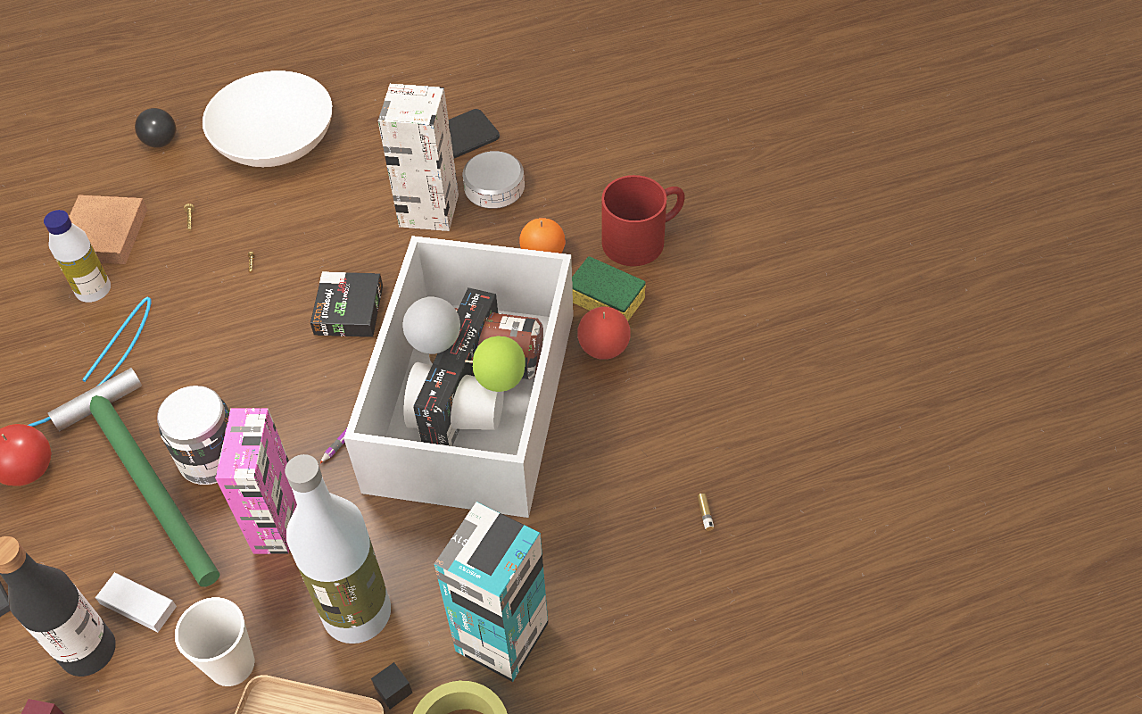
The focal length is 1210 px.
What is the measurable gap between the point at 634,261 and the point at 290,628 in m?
0.65

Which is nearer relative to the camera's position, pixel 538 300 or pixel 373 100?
pixel 538 300

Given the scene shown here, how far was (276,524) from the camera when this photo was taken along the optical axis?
52.03 inches

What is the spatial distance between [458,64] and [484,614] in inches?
39.11

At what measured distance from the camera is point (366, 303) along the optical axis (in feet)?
5.11

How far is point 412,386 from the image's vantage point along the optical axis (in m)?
1.41

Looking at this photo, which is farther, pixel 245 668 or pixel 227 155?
pixel 227 155

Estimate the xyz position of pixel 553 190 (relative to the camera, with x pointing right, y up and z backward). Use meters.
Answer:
(-0.024, 0.234, -1.705)

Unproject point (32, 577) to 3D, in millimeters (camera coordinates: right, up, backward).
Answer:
(-514, -211, -1155)

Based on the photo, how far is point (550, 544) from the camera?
137.5 centimetres

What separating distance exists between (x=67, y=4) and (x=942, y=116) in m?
1.40

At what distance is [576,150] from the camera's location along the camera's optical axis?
5.746 feet

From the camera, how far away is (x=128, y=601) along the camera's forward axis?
132.4cm

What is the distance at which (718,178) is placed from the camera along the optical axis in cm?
171.1

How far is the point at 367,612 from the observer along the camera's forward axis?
4.153 feet

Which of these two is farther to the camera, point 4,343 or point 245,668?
point 4,343

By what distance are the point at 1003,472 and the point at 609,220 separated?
1.878ft
